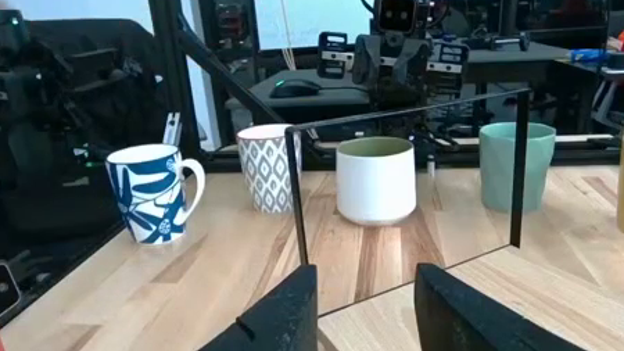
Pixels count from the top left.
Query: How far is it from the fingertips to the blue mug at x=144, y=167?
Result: 43.8 cm
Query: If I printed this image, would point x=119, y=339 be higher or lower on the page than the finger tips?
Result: Lower
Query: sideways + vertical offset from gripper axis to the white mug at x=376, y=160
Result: 4.4 cm right; 7.8 cm down
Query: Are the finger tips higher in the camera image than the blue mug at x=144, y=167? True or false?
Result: False
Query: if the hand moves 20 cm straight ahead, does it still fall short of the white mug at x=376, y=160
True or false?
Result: True
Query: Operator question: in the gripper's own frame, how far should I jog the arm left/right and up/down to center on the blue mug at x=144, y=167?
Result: 21.2 cm left; 7.9 cm down
